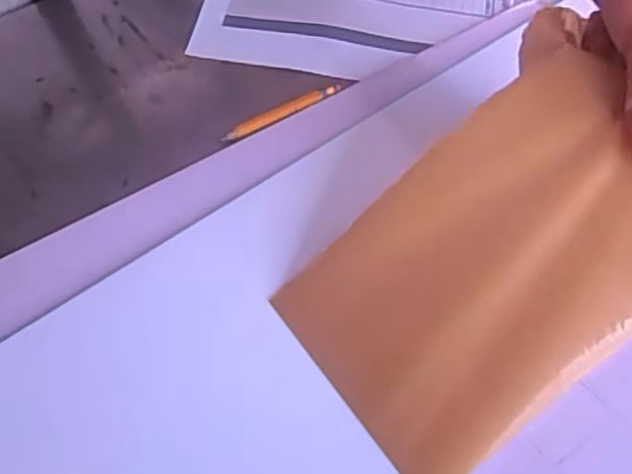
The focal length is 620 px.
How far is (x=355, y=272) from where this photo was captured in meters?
0.33

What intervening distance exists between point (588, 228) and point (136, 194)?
251mm

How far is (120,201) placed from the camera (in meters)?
0.37

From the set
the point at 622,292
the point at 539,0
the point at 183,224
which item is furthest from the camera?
the point at 539,0

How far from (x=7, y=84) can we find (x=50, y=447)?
0.25 m

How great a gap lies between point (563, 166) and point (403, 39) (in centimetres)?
18.6

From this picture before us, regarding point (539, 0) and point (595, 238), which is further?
point (539, 0)

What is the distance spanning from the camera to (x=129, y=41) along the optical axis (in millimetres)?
444

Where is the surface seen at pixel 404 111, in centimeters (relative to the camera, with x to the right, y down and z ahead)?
(5.7, -8.0, 40.2)

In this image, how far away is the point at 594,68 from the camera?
308 millimetres

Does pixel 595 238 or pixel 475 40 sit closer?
pixel 595 238

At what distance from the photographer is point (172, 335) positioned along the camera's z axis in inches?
13.61

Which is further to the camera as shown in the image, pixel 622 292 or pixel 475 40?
pixel 475 40

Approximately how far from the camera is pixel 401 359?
311 mm

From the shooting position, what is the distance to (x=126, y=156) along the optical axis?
39.9cm

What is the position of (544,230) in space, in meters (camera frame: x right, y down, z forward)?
(0.112, -0.003, 0.304)

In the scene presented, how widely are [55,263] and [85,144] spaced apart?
88 millimetres

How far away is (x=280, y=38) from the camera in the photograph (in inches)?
17.84

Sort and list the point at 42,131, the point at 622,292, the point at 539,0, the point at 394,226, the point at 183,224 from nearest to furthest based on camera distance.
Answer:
the point at 622,292 < the point at 394,226 < the point at 183,224 < the point at 42,131 < the point at 539,0

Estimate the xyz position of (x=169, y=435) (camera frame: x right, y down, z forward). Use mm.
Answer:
(-77, 105, 326)

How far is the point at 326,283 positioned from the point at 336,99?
0.14 m

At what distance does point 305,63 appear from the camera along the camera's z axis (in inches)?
17.44

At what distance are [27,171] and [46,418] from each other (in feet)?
0.51
